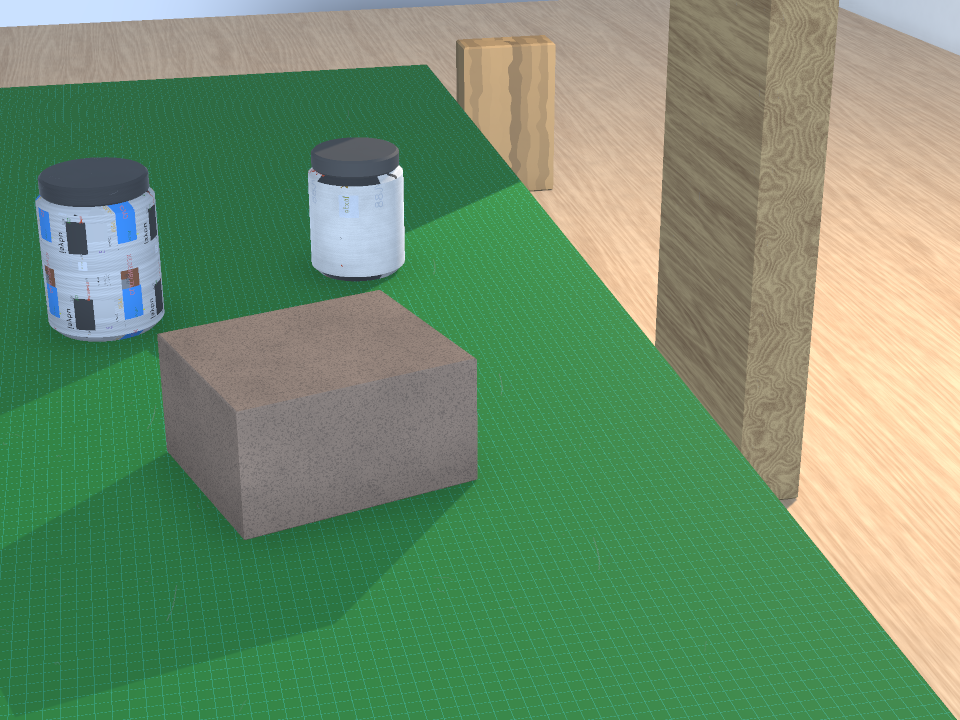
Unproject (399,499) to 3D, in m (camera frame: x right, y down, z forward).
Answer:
(-0.051, 0.088, 1.070)

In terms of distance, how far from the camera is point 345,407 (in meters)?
1.026

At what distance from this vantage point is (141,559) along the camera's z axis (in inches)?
39.52

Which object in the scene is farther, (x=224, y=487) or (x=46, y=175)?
(x=46, y=175)

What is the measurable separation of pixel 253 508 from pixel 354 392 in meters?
0.092

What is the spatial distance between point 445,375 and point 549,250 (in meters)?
0.459

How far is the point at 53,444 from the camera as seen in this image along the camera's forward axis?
114.4 centimetres

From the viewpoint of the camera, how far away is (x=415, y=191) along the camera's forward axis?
64.83 inches

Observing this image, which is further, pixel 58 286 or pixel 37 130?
pixel 37 130

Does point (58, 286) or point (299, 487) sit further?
point (58, 286)

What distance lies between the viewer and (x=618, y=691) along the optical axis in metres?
0.880

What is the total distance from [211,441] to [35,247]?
0.535 metres

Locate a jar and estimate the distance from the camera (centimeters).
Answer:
(356, 209), 139.2 centimeters

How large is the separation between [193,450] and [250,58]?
4087 mm

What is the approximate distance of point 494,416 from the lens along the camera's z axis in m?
1.183

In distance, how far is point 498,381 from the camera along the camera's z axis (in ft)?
4.058

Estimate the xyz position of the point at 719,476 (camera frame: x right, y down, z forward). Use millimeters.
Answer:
(155, 75, 1100)

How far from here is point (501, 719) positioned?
2.814 feet
